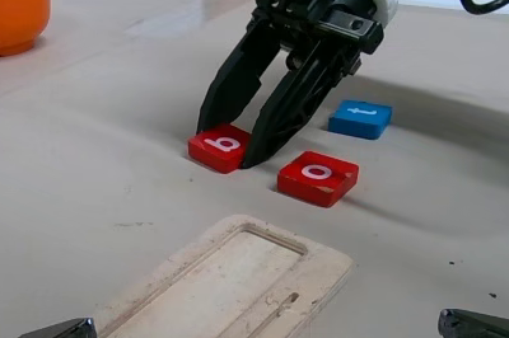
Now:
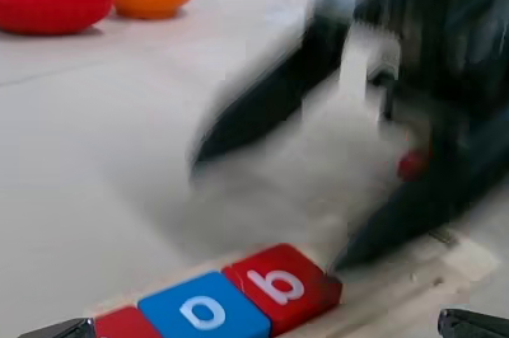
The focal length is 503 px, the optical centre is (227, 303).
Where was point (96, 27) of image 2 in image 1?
out of view
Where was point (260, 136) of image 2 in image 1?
moved
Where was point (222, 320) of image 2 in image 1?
out of view
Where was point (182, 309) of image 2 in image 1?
out of view
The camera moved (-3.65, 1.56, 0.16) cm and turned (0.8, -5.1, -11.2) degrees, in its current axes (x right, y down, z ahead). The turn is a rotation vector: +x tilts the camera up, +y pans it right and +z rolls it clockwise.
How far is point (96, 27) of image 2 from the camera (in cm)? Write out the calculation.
In image 1: out of view, so can't triangulate
Estimated depth: about 38.9 cm
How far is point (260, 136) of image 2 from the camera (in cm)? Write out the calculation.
In image 1: it moved, so can't triangulate
Estimated depth: about 20.1 cm
